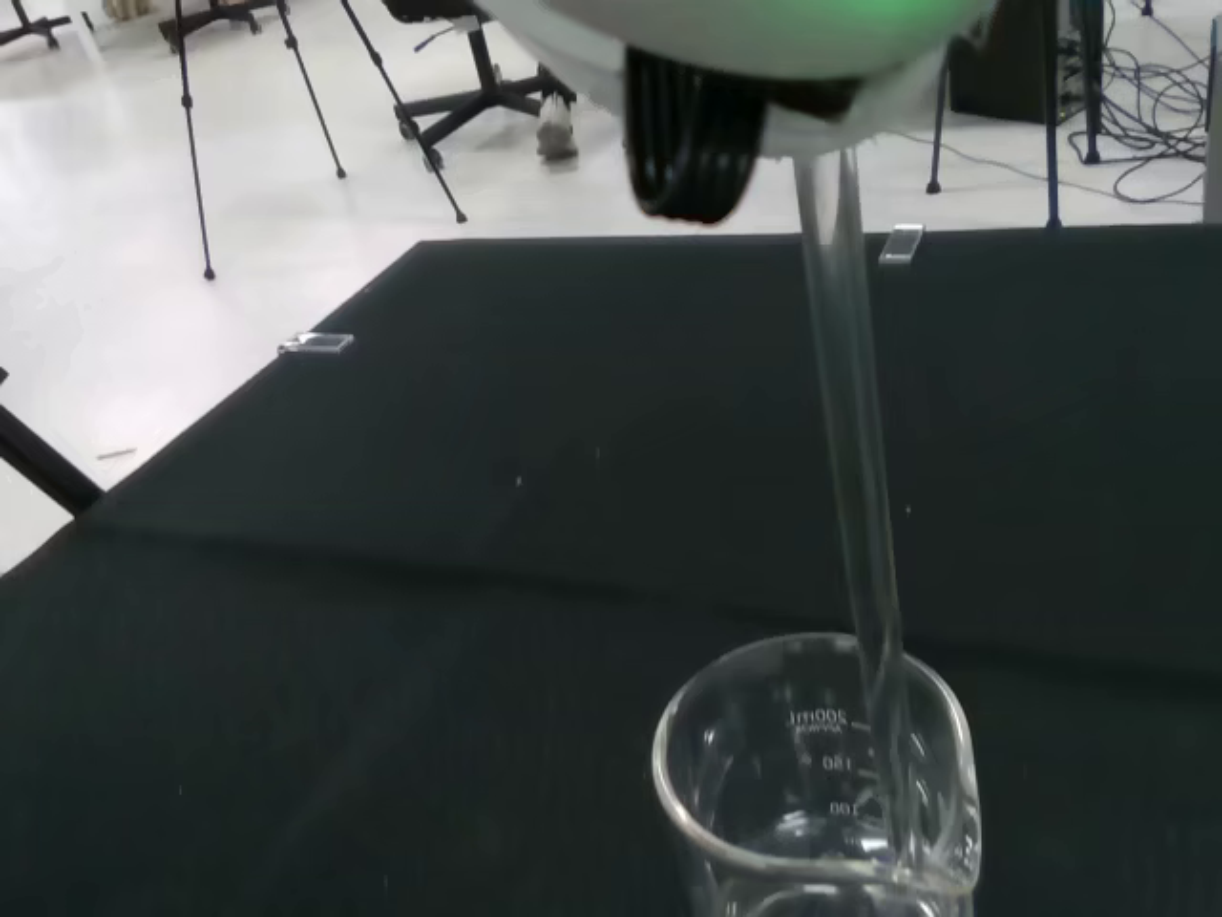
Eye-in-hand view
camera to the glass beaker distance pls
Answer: The range from the camera to the glass beaker is 289 mm.
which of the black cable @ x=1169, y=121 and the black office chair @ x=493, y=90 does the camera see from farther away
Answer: In terms of distance to the camera, between the black cable @ x=1169, y=121 and the black office chair @ x=493, y=90 the larger belongs to the black office chair.
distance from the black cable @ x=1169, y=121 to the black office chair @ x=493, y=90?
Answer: The direct distance between the black cable @ x=1169, y=121 and the black office chair @ x=493, y=90 works out to 1821 mm.
